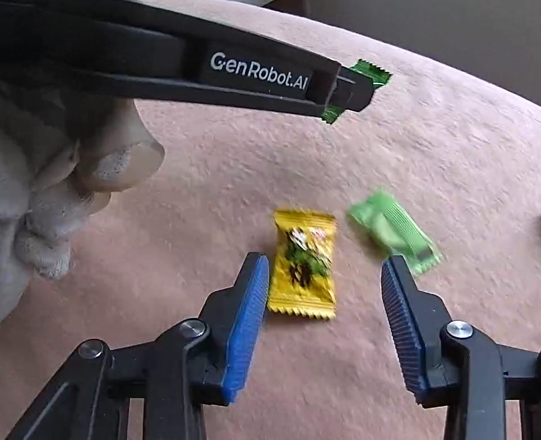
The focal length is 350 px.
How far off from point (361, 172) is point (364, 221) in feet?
0.11

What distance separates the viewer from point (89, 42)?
51 millimetres

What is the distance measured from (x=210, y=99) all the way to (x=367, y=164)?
130mm

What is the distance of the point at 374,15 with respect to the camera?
2.064 ft

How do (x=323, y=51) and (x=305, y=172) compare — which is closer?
(x=305, y=172)

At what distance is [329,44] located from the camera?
0.816 ft

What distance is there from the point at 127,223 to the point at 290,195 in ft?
0.30

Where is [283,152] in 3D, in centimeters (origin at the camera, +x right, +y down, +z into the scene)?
(0.7, -3.8, 19.3)

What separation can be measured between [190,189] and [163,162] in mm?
31

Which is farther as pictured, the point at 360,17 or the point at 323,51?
the point at 360,17

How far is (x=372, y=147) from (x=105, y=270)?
16.1 cm

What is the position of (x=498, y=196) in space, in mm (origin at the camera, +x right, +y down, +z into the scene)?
(123, -10, 158)

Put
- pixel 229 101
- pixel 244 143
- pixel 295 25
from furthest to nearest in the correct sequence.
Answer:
pixel 295 25
pixel 244 143
pixel 229 101

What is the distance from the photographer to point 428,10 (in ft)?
1.77

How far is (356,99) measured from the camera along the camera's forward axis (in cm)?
14.7

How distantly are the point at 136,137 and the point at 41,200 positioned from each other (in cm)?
4.0

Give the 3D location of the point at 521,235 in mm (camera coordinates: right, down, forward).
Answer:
(127, 12, 144)

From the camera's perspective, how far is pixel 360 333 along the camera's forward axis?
0.443ft

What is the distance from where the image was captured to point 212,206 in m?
0.18

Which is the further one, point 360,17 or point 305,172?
point 360,17

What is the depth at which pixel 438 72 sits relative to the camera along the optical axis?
0.22 m

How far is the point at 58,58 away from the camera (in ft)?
0.17

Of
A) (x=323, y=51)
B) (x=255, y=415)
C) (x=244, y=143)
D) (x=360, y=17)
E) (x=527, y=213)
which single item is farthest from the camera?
(x=360, y=17)
